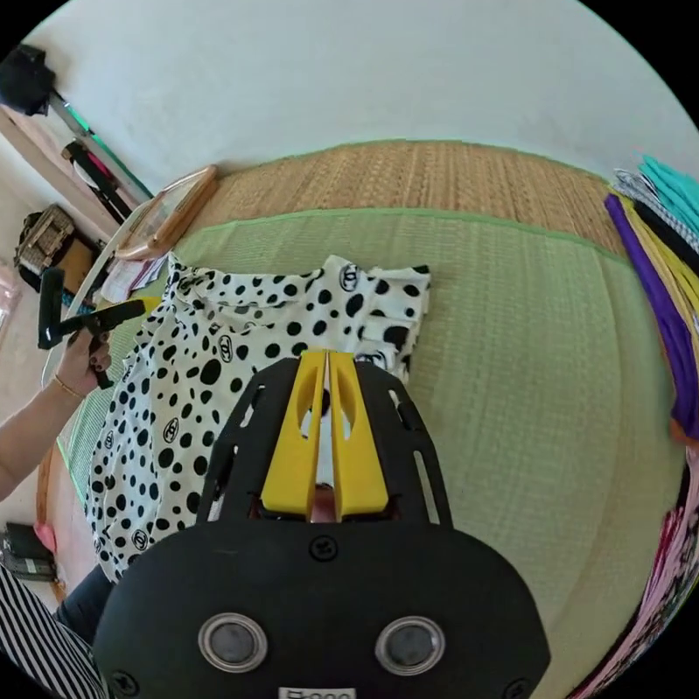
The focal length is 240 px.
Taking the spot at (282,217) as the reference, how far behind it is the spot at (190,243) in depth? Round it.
8 centimeters.
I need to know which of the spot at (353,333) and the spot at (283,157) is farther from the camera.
The spot at (283,157).
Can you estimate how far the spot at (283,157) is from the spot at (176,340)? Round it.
56 centimeters.
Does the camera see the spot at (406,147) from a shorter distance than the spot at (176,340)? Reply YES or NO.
NO.
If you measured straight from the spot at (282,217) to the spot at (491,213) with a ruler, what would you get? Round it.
36 centimeters.
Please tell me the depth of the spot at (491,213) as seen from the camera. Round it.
30 centimeters.
